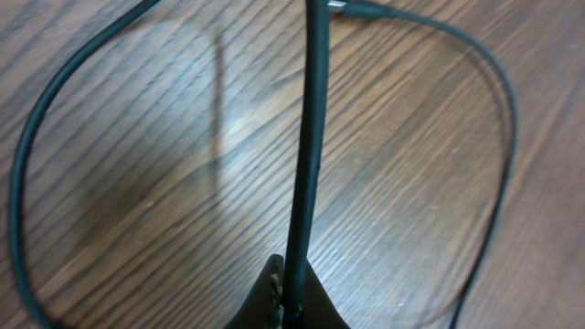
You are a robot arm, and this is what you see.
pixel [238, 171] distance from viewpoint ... 0.16 meters
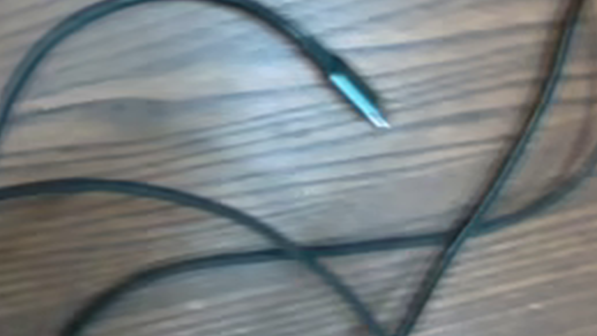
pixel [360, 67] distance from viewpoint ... 0.28 meters
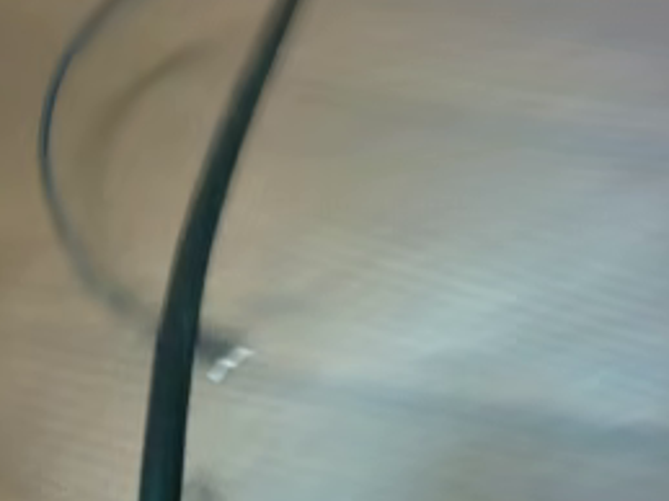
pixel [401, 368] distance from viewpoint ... 0.33 meters
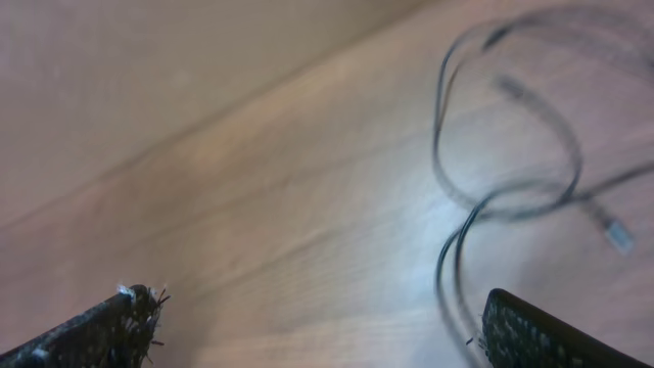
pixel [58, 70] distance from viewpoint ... 0.42 meters
